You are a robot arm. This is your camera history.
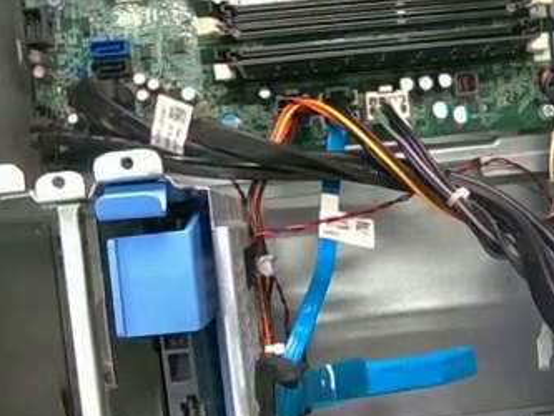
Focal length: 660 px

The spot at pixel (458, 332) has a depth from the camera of 32.4 centimetres.
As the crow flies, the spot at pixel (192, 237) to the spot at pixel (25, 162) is 14.7 centimetres.
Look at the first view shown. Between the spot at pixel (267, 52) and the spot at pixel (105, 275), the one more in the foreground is the spot at pixel (105, 275).
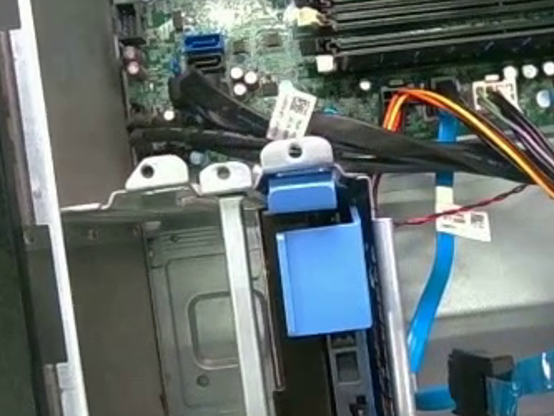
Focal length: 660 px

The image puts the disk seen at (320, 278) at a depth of 16.1 centimetres.
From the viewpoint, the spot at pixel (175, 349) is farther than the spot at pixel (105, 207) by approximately 15.1 centimetres.
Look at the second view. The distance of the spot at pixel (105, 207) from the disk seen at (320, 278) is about 5.6 centimetres.
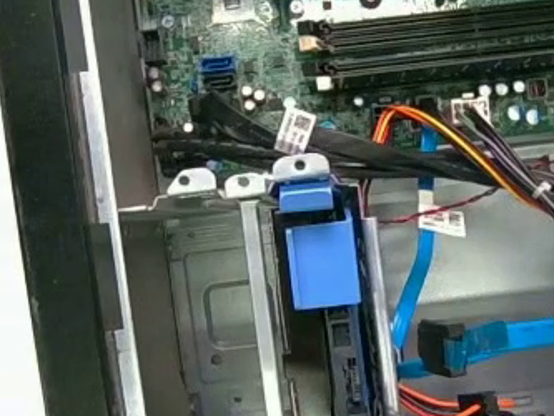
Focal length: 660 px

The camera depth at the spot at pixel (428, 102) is 31.4 centimetres.
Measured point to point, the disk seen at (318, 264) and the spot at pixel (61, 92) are 8.9 centimetres apart.
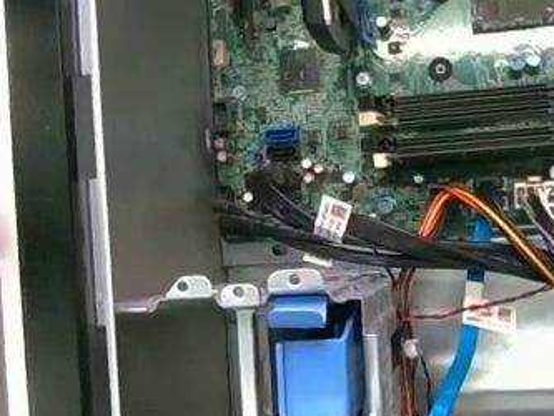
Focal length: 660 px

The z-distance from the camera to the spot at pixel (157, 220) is 26.8 centimetres.
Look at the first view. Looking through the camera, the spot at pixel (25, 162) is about 29.2 centimetres away.
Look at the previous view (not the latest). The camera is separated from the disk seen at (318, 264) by 20.5 centimetres.
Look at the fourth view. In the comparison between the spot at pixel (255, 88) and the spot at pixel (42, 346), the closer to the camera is the spot at pixel (42, 346).
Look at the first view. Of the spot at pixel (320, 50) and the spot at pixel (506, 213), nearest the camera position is the spot at pixel (506, 213).
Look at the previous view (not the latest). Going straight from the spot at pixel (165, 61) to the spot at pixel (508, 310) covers 22.6 centimetres.
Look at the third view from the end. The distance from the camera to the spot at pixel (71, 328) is 15.5 centimetres.
